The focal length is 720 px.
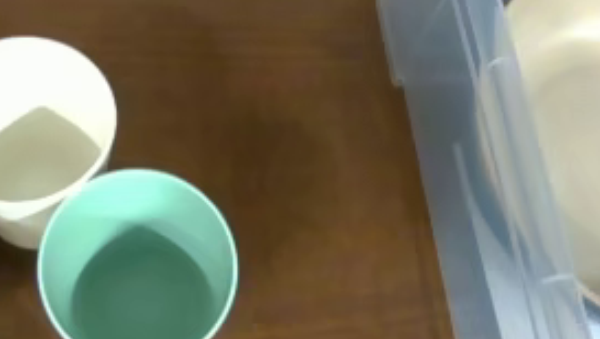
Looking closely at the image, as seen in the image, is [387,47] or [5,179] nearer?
[5,179]

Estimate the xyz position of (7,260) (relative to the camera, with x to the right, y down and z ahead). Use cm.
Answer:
(-14.5, 4.5, 33.9)

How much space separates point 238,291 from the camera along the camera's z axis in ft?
1.168

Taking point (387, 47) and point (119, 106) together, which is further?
point (387, 47)

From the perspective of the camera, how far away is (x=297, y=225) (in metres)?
0.375

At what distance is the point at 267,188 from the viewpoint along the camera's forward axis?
1.248ft

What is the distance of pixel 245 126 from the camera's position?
392mm

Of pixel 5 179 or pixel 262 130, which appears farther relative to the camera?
pixel 262 130

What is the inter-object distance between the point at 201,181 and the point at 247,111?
1.95 inches

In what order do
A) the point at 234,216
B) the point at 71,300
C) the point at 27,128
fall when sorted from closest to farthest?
the point at 71,300, the point at 27,128, the point at 234,216

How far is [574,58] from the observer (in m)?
0.410

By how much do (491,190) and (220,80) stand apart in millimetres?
172

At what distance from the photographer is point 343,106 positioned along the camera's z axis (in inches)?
16.03

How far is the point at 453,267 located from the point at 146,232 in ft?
0.511

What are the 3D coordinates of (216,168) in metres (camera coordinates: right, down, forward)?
(-0.045, -0.001, 0.379)

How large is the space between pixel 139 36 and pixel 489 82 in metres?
0.211

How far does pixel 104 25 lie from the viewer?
40.1 centimetres

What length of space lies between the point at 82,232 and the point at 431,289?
181 mm

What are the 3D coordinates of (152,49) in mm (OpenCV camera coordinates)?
(-84, -68, 400)

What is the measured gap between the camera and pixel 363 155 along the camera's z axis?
398 mm

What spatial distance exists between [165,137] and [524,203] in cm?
19.7

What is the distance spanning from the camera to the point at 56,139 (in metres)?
0.348

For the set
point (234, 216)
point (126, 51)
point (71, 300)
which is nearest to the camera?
point (71, 300)
